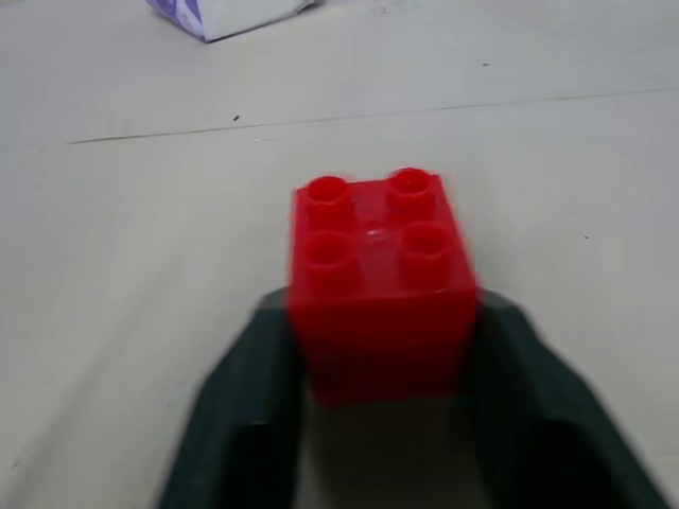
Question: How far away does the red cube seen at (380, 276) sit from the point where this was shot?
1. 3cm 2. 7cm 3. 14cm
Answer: 2

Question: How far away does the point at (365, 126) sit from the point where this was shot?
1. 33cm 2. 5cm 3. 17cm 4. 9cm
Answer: 3

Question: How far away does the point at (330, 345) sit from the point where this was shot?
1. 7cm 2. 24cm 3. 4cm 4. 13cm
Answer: 1

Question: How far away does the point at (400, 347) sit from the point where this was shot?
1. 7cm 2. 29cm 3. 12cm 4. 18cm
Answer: 1

